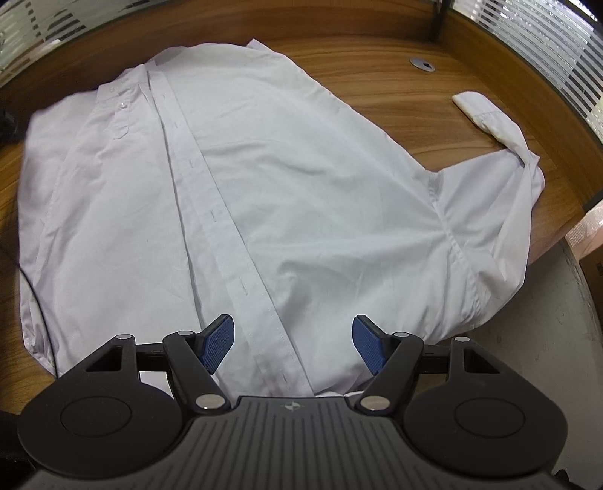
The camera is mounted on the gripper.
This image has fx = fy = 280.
What's the depth to the wooden table located at (396, 98)?

around 0.386 metres

What's the depth to the surface at (63, 289)?

around 0.221 metres

What's the depth to the surface at (214, 180)?

around 0.295 metres

What's the depth to the surface at (524, 252)?

around 0.255 metres

What's the depth to the surface at (340, 236)?

around 0.267 metres

What's the depth to the surface at (228, 288)?

around 0.237 metres

